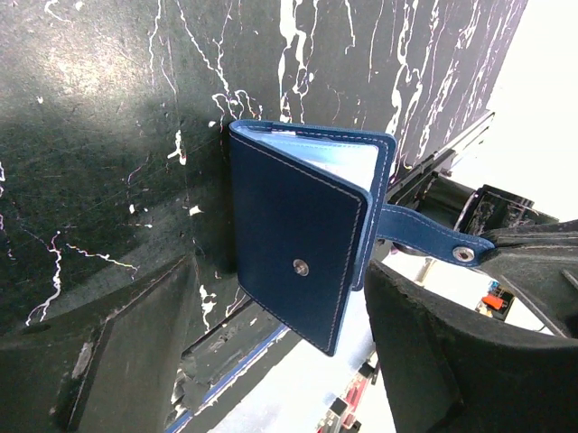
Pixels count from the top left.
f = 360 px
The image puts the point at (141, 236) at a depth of 15.5 cm.
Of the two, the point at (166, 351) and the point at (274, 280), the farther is the point at (274, 280).
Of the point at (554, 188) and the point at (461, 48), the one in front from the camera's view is the point at (461, 48).
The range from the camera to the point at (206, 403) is 27.1 cm.
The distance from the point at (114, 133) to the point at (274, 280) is 10.4 cm.
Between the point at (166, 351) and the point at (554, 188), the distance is 74.9 cm.
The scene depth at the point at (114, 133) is 12.6 cm.
